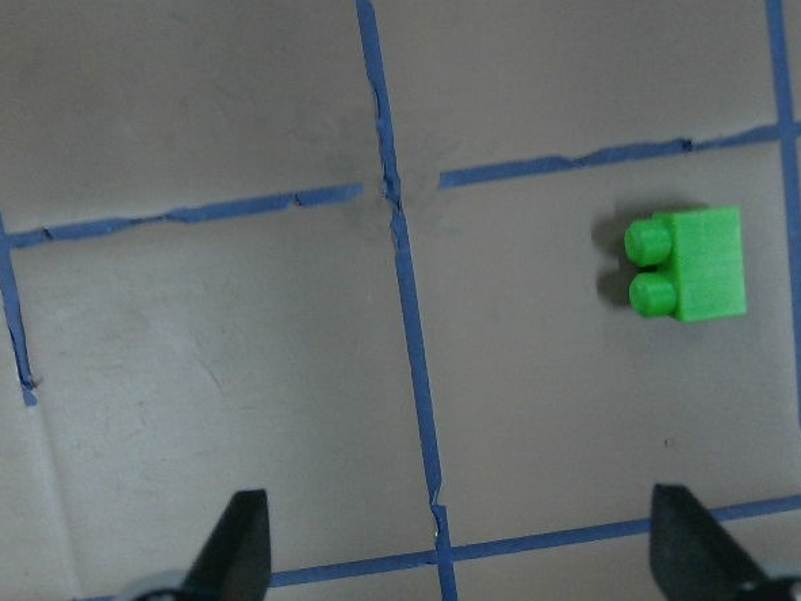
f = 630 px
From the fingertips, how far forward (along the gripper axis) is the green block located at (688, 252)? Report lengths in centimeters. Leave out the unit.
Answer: 20
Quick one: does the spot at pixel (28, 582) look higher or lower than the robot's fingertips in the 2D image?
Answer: lower
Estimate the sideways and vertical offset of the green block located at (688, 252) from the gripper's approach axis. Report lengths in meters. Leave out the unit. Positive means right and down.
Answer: (0.14, -0.05)
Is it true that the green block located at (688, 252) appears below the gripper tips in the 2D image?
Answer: no
